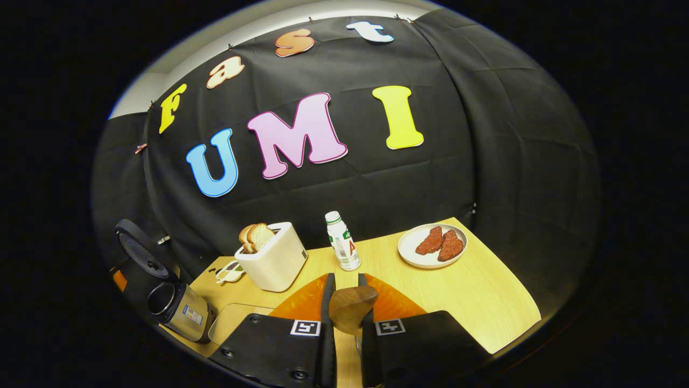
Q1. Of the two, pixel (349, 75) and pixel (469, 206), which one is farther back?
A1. Pixel (469, 206).

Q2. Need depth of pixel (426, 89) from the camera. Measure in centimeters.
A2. 56.7 cm.

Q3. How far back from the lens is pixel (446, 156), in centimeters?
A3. 64.7 cm.

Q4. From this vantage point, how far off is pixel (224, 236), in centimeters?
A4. 69.6 cm.

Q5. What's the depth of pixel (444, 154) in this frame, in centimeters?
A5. 64.4 cm.

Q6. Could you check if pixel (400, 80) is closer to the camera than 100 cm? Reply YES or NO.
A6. YES.

